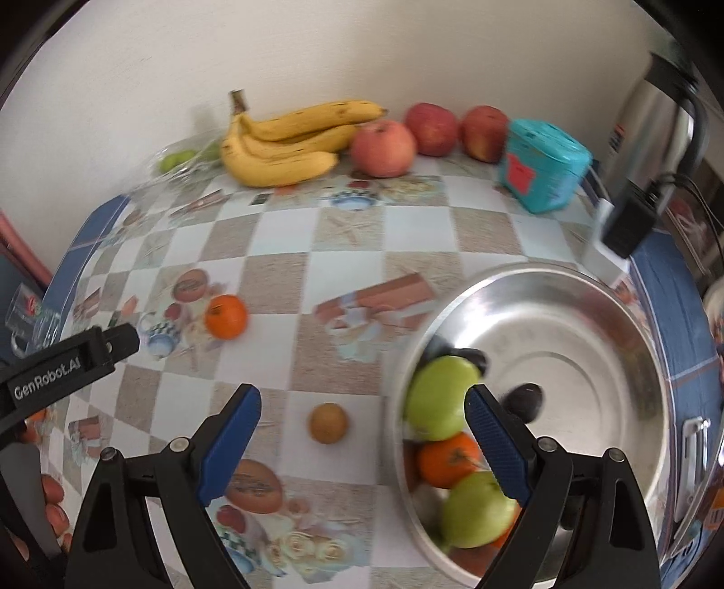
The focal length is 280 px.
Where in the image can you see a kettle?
[655, 127]

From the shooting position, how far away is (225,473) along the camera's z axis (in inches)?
2.71

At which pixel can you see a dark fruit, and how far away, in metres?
[522,400], 0.147 metres

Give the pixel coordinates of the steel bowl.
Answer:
(543, 267)

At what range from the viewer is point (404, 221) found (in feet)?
0.816

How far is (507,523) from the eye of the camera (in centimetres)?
9.0

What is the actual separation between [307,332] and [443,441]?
0.124 m

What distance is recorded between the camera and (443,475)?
0.125m

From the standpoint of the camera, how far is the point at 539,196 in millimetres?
225

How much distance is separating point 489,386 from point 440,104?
37.6cm

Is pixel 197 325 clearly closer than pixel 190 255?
Yes

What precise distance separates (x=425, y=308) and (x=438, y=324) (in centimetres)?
4.0

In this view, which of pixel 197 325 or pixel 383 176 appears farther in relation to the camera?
pixel 383 176

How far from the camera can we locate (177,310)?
0.233m

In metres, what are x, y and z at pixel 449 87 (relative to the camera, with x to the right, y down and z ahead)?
(0.125, -0.315, 0.282)

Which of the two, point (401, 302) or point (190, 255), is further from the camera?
point (190, 255)

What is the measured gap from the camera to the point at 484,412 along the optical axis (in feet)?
0.295

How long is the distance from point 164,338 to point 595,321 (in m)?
0.387

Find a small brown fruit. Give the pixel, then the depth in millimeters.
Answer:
(327, 422), 157 millimeters

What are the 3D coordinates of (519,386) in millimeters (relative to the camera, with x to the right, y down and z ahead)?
(103, 49, 156)

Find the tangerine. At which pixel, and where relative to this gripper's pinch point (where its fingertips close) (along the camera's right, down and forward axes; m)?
(226,316), offset (-0.102, -0.033, 0.062)

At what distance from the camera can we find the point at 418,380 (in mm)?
142
